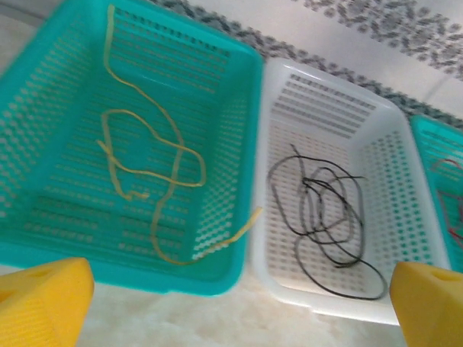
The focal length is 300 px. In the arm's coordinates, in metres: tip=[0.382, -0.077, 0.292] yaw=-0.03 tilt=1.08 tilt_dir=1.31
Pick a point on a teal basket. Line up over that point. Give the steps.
Teal basket: at (62, 207)
Where the gripper would land: (134, 334)
Error right in the picture ≈ -0.103 m
Error up in the picture ≈ 0.122 m
Picture right, in the arm's axes = (cos(yaw), sin(yaw)) = (cos(-0.03), sin(-0.03)) = (1.000, -0.030)
Picture up, in the arm's axes = (-sin(yaw), cos(yaw)) = (0.030, 1.000)
Move = error right * picture right + error up * picture up = -0.103 * (1.000, -0.030) + 0.122 * (0.030, 1.000) = (-0.099, 0.125) m
New position = tip + move = (0.382, -0.077) + (-0.099, 0.125) = (0.283, 0.048) m
Distance to move = sqrt((-0.099)^2 + 0.125^2) = 0.159 m
Lined up to begin with (within 0.02 m)? 0.159 >= 0.02, so no
